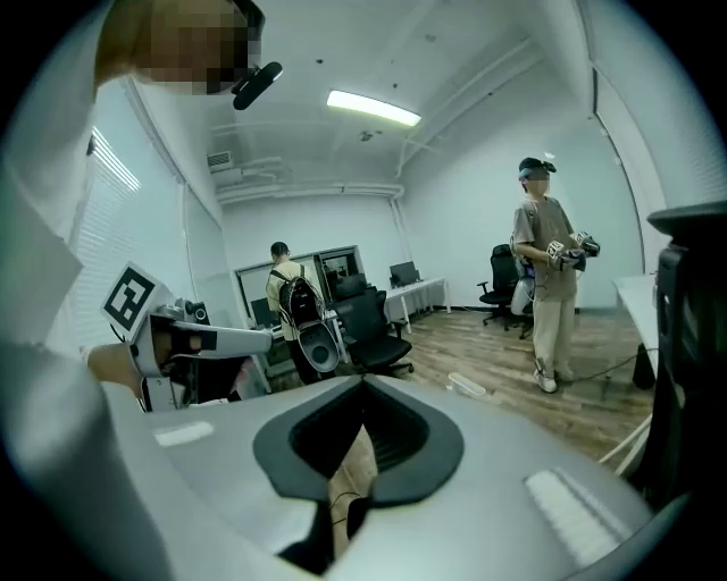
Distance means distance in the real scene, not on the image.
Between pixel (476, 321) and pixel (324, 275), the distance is 2.9 m.
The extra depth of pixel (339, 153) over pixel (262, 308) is 0.4 m.
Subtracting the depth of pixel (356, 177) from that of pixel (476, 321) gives -0.7 m.
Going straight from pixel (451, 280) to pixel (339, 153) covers 3.4 m.
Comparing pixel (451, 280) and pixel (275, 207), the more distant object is pixel (451, 280).
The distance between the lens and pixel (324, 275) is 3.2 m.
